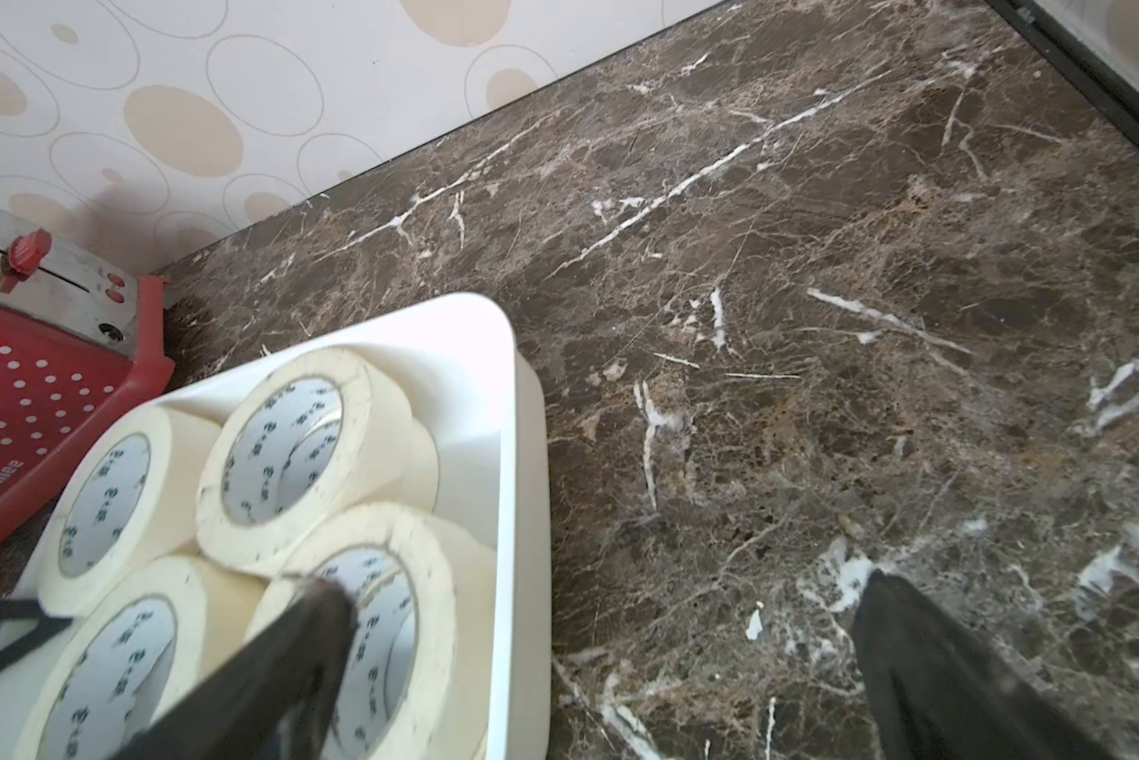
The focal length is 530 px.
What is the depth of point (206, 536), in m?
0.277
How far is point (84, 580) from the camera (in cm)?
30.0
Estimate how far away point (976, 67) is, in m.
0.340
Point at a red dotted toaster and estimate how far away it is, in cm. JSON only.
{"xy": [9, 334], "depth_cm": 40.1}
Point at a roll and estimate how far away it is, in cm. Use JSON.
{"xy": [280, 441], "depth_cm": 31.7}
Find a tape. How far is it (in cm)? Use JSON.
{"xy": [150, 480], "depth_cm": 31.3}
